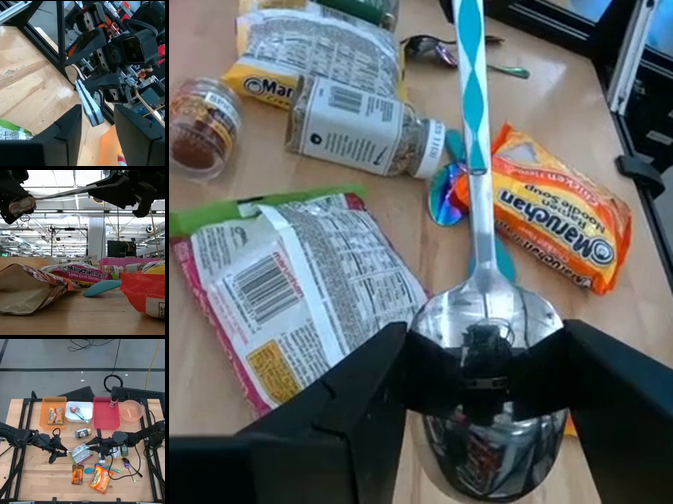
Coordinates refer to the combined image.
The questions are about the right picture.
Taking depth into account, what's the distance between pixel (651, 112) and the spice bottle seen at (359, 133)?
About 53.1 cm
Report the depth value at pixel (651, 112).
About 65.6 cm
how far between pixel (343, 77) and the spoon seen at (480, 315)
About 29.0 cm
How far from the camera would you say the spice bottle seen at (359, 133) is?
About 30.9 cm
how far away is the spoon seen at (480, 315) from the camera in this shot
About 9.5 cm
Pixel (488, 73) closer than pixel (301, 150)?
Nope
